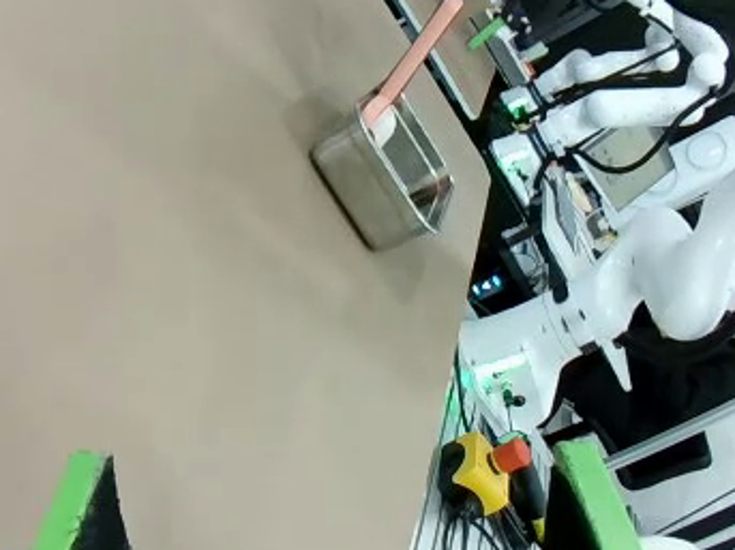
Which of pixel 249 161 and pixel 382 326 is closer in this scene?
pixel 249 161

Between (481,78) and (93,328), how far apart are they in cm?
230.0

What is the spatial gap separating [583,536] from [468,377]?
1017mm

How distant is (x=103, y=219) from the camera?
0.367 metres

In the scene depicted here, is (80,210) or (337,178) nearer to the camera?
(80,210)

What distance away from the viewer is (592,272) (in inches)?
43.70

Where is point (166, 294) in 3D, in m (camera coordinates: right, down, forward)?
(-0.102, 0.010, 0.385)

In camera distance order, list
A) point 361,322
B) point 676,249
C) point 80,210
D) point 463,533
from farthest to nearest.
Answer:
1. point 676,249
2. point 463,533
3. point 361,322
4. point 80,210

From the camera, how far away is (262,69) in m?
0.626

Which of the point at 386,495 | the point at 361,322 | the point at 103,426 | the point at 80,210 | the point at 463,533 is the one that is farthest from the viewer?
the point at 463,533

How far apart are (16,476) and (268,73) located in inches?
17.83

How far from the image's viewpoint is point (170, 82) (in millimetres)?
484

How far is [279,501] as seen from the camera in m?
0.388

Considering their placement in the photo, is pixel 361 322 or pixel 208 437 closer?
pixel 208 437

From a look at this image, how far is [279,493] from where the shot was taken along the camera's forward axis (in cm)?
39.1

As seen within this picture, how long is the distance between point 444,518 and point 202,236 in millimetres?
567

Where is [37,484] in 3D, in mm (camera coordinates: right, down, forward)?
(-121, 79, 263)

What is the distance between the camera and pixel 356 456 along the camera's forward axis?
18.67 inches

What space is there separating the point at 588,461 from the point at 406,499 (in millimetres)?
388

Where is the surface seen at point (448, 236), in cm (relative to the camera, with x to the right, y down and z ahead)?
(9.2, -4.3, 87.2)

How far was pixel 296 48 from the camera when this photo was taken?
0.728 meters

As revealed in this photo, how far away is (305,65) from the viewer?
0.719 meters

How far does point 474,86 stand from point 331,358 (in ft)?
6.340
